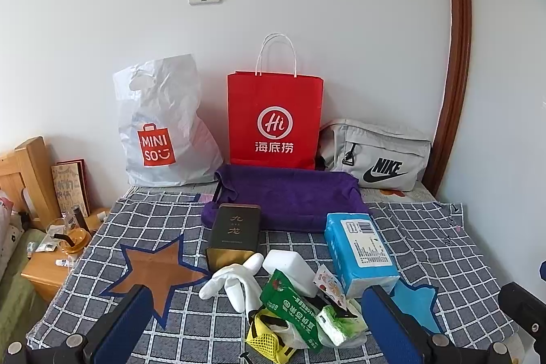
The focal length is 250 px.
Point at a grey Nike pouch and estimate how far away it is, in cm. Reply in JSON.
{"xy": [384, 158], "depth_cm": 60.4}
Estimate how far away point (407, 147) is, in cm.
60.2
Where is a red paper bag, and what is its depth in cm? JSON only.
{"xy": [274, 110], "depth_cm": 55.7}
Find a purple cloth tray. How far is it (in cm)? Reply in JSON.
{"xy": [294, 200], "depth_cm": 57.9}
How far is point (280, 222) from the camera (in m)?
0.484
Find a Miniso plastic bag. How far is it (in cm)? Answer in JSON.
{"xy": [170, 149], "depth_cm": 52.2}
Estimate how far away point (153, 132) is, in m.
0.493
